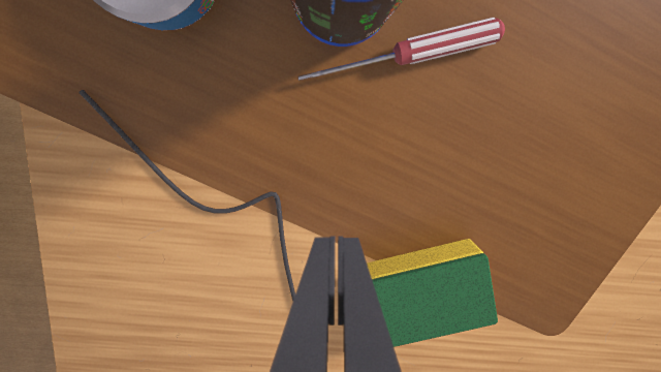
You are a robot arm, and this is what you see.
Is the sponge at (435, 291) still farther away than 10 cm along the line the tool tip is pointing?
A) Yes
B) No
B) No

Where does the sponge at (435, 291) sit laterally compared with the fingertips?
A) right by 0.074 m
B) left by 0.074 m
A) right by 0.074 m

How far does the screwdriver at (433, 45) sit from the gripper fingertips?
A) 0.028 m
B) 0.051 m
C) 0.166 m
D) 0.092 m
C) 0.166 m

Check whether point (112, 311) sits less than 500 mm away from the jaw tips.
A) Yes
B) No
A) Yes

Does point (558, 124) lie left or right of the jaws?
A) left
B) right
B) right

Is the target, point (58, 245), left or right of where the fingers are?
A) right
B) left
B) left

